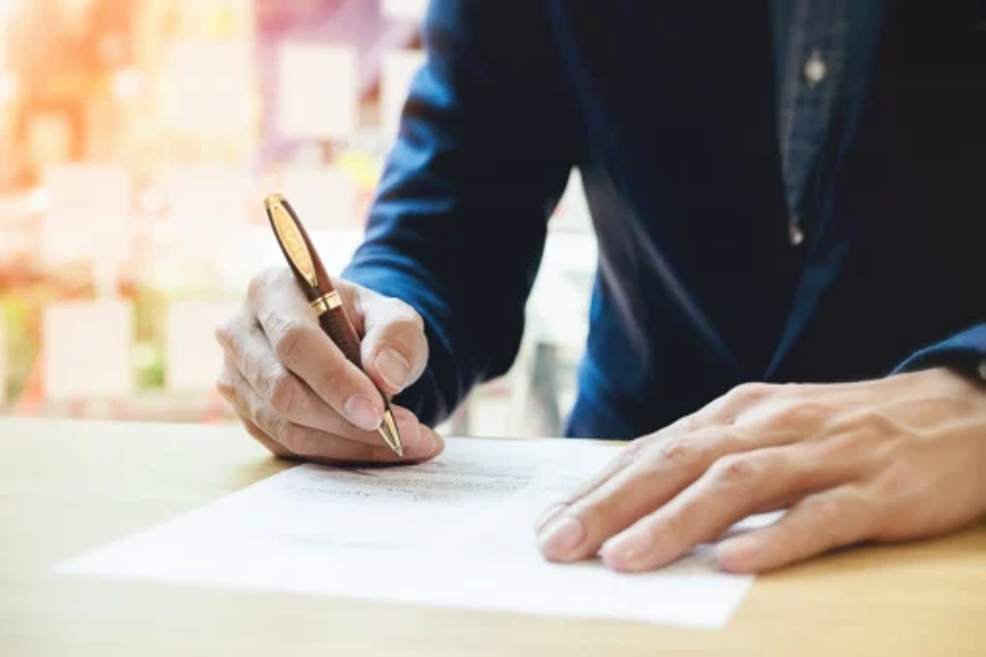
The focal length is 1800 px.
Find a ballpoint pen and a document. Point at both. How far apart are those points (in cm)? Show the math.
Ballpoint pen: at (323, 296), depth ~ 77.7 cm
Document: at (422, 538), depth ~ 65.9 cm
Difference across the image ~ 10.2 cm
Depth difference = 77.7 - 65.9 = 11.8 cm
Distance = sqrt(difference across the image**2 + depth difference**2) = sqrt(10.2**2 + 11.8**2) = 15.6 cm
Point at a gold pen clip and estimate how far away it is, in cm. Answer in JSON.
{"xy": [290, 238], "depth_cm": 77.9}
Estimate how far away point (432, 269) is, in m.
0.944
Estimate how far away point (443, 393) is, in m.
0.903
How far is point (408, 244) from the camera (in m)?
0.942
